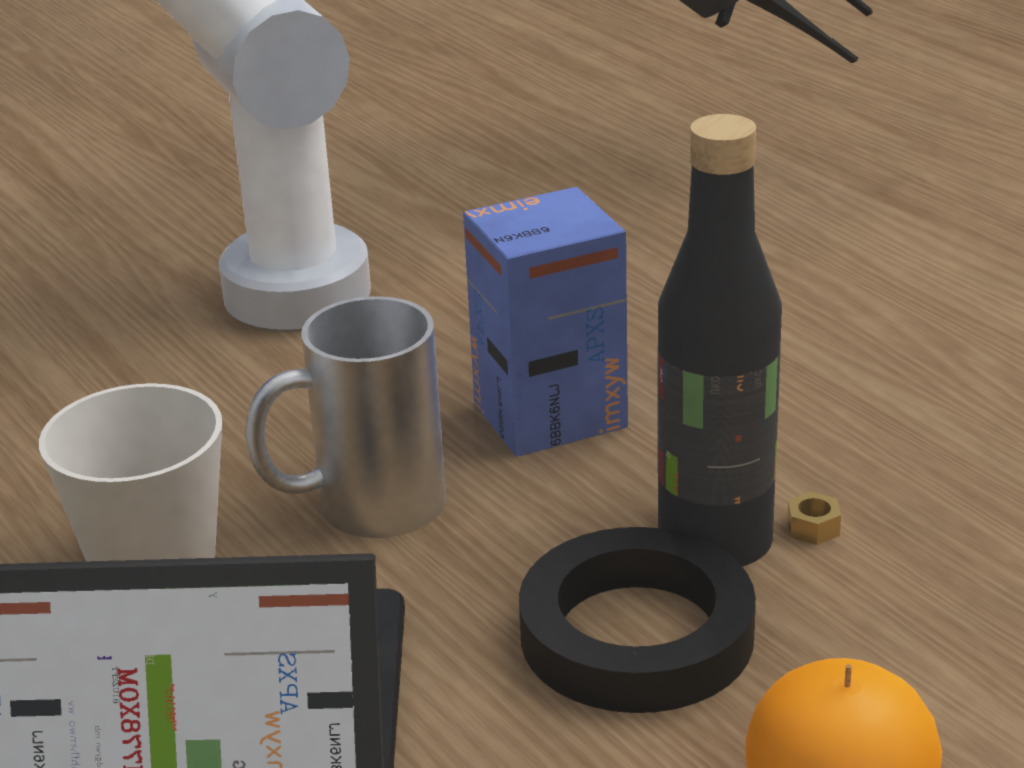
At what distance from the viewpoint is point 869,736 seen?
2.446 feet

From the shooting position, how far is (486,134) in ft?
4.714

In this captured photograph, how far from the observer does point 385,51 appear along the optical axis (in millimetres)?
1595

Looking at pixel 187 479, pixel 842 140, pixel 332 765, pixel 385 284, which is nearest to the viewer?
pixel 332 765

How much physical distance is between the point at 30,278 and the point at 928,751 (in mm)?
739

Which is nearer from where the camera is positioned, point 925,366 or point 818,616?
point 818,616

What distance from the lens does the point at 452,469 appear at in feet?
3.423

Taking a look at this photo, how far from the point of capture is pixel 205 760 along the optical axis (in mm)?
652

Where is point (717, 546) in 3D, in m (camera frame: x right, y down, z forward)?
(0.104, 0.082, 0.947)

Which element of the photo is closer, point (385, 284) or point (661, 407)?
point (661, 407)

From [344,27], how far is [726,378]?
2.796 feet

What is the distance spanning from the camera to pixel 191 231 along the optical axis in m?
1.313

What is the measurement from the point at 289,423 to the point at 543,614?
0.262 m

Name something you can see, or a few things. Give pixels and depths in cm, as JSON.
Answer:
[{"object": "box", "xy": [547, 319], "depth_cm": 101.4}]

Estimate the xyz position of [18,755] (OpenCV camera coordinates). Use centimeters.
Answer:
(-17.2, 13.0, 65.4)

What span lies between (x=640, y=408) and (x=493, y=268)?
0.458ft

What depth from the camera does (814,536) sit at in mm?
967

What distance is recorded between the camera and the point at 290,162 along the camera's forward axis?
3.751 ft
